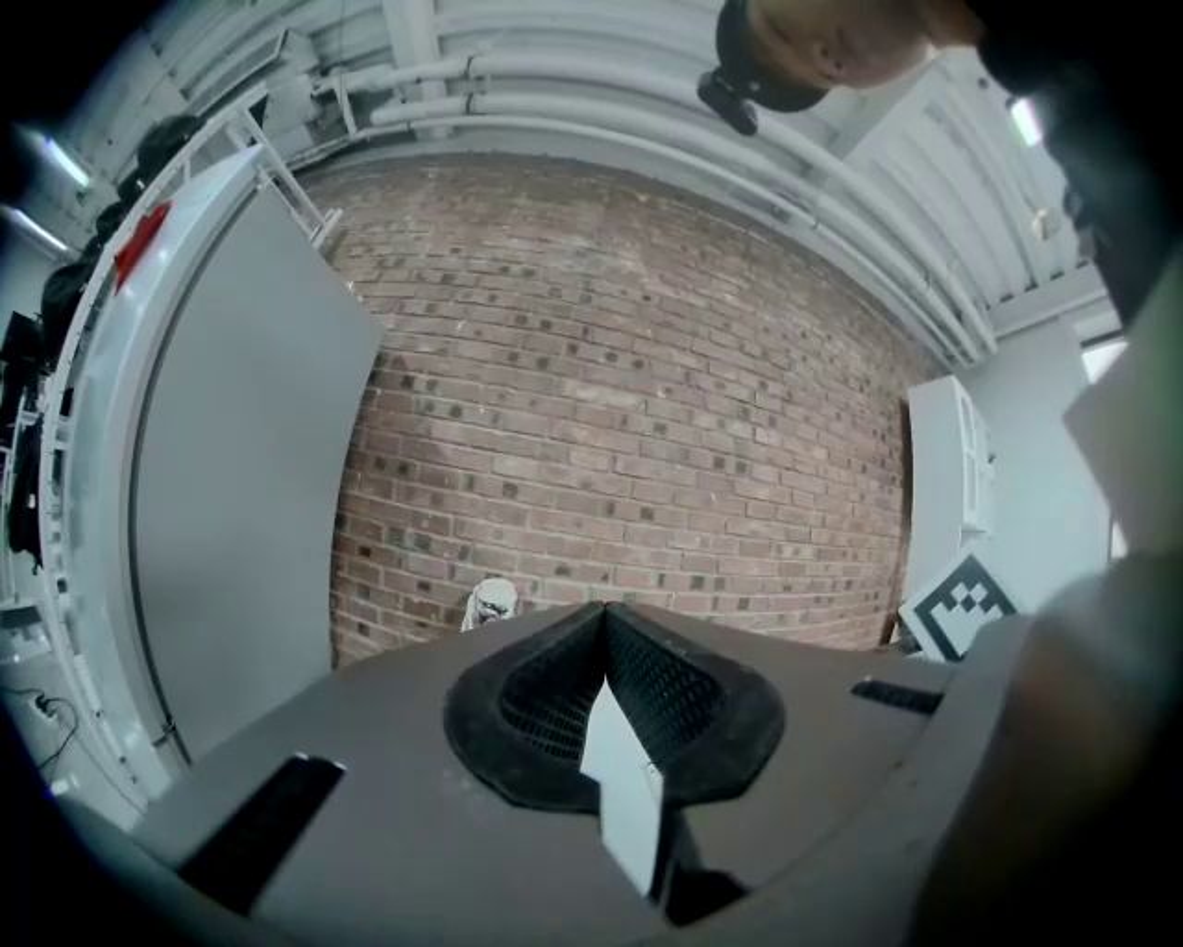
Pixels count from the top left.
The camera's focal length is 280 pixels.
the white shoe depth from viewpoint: 53 cm
